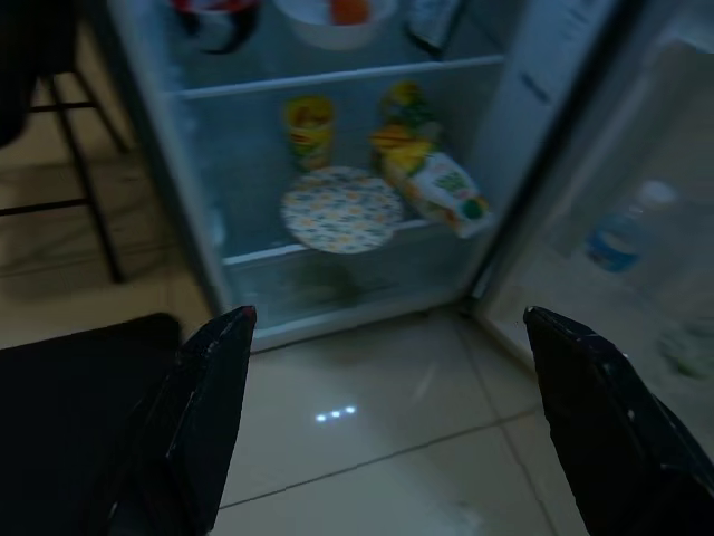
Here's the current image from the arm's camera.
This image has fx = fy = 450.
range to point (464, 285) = 74.8 centimeters
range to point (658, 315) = 41.4 centimeters
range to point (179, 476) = 6.6 centimeters
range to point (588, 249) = 44.9 centimeters
